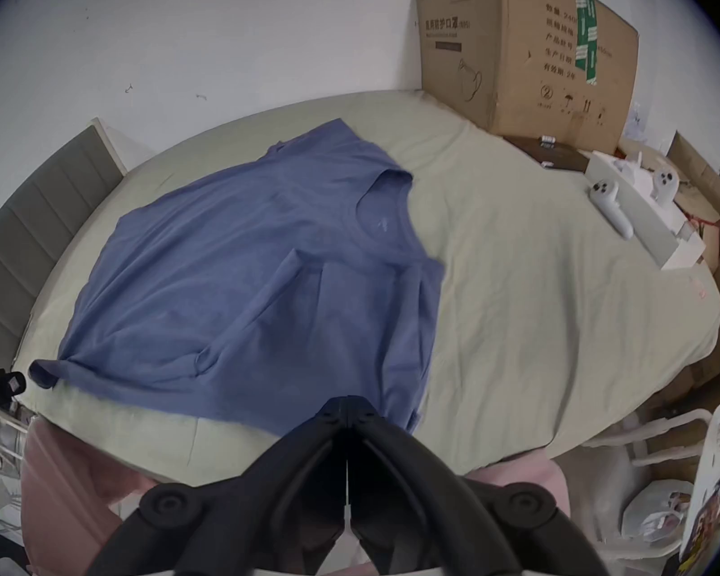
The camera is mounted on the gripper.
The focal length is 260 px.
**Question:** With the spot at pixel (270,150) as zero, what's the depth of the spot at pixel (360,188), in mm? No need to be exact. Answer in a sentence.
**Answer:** Depth difference is -138 mm.

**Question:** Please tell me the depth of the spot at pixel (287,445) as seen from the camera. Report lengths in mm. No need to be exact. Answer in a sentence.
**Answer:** I'd say 69 mm.

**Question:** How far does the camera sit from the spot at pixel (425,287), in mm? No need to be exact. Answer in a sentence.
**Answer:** It's about 244 mm away.

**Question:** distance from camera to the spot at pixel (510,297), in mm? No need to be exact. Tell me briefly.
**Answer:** Roughly 228 mm from the viewpoint.

